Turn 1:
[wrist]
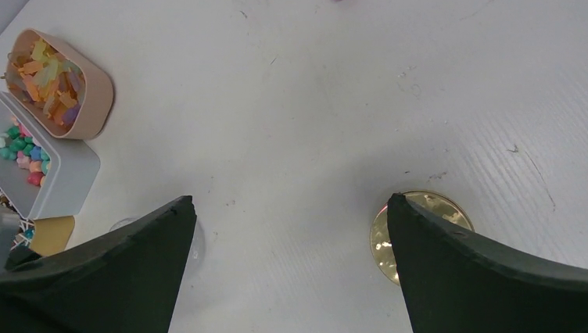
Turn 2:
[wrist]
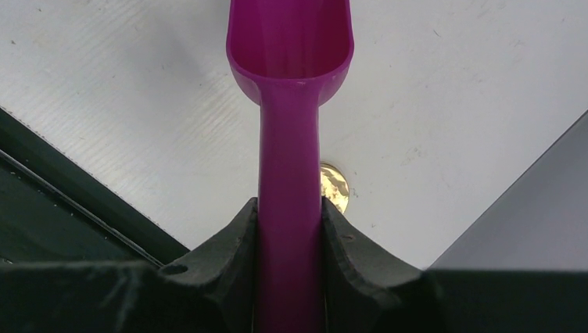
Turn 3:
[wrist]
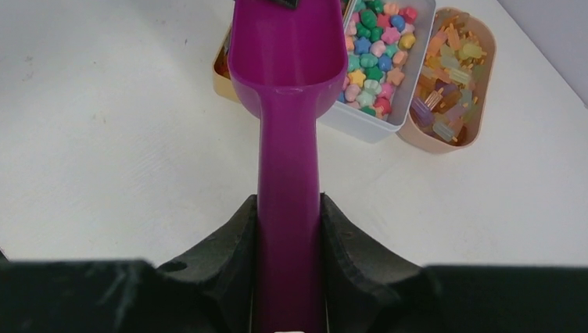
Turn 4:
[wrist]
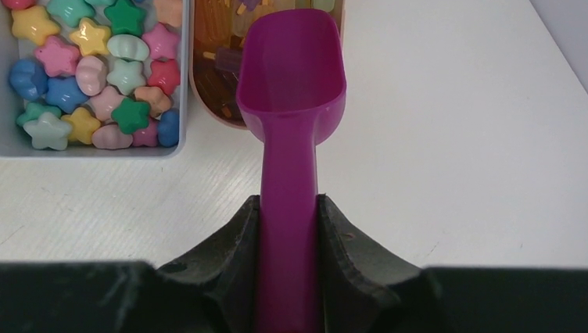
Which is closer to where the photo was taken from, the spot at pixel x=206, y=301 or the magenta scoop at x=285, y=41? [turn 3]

spot at pixel x=206, y=301

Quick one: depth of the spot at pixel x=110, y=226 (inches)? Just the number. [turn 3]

13.6

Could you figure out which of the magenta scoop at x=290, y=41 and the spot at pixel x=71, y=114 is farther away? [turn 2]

spot at pixel x=71, y=114

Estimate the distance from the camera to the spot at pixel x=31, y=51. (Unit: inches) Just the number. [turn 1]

19.2

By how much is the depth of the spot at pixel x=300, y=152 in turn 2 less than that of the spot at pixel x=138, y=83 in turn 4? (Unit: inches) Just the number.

3.9

